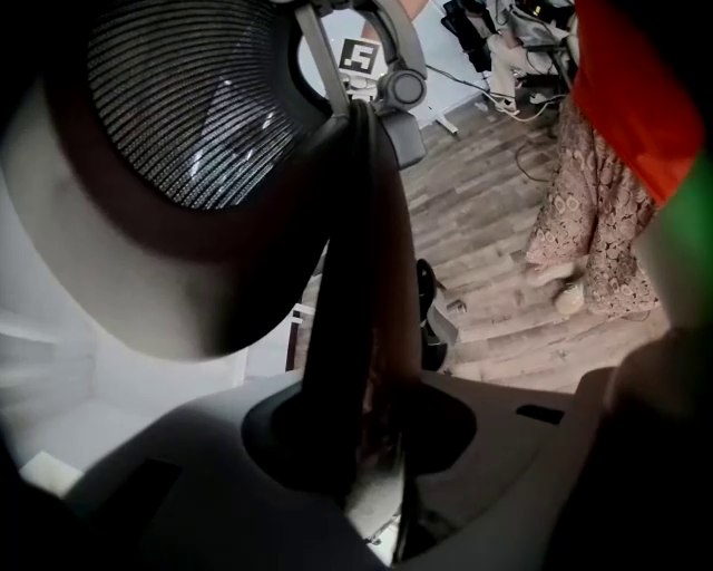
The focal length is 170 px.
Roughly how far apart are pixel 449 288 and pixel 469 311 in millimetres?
187

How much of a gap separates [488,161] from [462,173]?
22.7 cm

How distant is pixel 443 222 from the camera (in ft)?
3.580

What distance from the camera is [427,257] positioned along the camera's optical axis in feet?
3.664

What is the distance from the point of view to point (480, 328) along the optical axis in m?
0.754

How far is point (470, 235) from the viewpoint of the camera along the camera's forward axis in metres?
0.925

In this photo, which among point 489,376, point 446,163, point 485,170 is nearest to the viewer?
point 489,376

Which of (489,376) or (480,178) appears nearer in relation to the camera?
(489,376)

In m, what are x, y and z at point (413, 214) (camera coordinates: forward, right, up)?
(1.319, 0.481, 0.589)

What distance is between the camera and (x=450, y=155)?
3.860ft

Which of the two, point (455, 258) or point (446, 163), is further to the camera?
point (446, 163)

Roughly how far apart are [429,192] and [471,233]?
58.2 cm

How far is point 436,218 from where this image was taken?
3.772ft

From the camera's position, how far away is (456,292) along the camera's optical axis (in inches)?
35.66

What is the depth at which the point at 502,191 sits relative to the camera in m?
0.807

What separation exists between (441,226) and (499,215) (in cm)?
39.4

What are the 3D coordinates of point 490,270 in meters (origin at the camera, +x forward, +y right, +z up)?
(0.791, 0.745, 0.078)

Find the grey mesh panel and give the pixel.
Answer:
(189,100)
